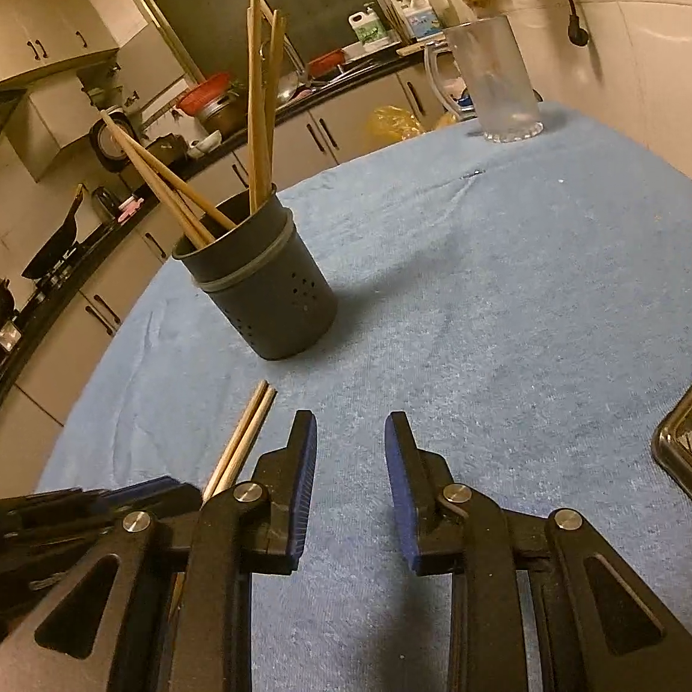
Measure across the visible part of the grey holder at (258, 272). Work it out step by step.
Physical size ≈ 6.9 cm
Edges: (222, 311), (302, 241)
Size in the image = √((302 − 222)² + (311 − 241)²) = 106 px
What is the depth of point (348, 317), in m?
0.260
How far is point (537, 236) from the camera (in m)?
0.229
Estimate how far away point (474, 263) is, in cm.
24.0
